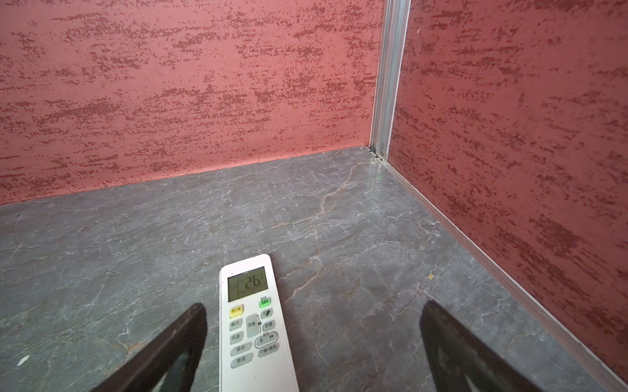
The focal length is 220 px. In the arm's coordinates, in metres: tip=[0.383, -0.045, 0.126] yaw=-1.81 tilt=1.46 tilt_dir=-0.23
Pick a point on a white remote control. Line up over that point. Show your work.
White remote control: pixel (256, 357)
Going straight down, the gripper lands: below the image
Gap right in the image ≈ -0.049 m
Gap up in the image ≈ 0.029 m
Image right, in the arm's axes = (cos(yaw), sin(yaw)) = (cos(-1.81), sin(-1.81)) = (-0.237, -0.972)
Image up, in the arm's axes = (-sin(yaw), cos(yaw)) = (0.972, -0.237)
Move = gap right × image right + gap up × image up = -0.049 × (-0.237, -0.972) + 0.029 × (0.972, -0.237) = (0.040, 0.041) m
Goal = tip + move = (0.383, -0.045) + (0.040, 0.041) = (0.423, -0.004) m
Distance to move = √(0.040² + 0.041²) = 0.057 m
Lined up before the move (within 0.02 m)? 0.057 ≥ 0.02, so no
